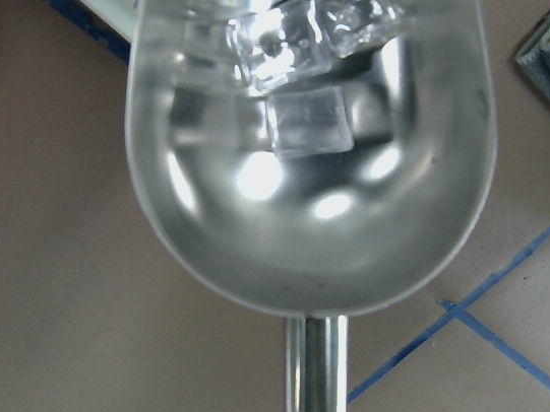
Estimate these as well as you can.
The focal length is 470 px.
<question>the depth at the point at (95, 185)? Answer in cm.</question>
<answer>Roughly 30.2 centimeters.</answer>
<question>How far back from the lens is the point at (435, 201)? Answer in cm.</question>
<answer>Roughly 17.3 centimeters.</answer>
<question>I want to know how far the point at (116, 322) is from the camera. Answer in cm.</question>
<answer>Roughly 35.4 centimeters.</answer>
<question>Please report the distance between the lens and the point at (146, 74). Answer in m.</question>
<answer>Roughly 0.165 meters.</answer>
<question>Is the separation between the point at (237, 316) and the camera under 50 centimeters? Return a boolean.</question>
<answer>True</answer>
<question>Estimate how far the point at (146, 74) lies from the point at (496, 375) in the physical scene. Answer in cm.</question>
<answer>Roughly 42.3 centimeters.</answer>
